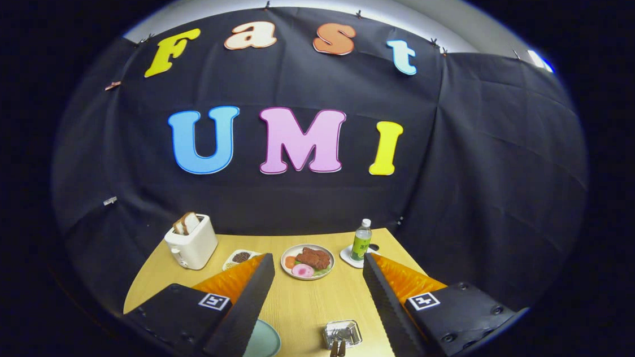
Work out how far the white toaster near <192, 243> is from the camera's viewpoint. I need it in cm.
49.2 cm
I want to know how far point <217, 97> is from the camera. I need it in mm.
631 mm
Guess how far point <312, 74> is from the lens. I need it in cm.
69.3 cm
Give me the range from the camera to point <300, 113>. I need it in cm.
74.4 cm
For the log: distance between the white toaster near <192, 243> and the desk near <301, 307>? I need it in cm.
43.1 cm
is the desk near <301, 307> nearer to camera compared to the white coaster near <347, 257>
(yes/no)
Yes
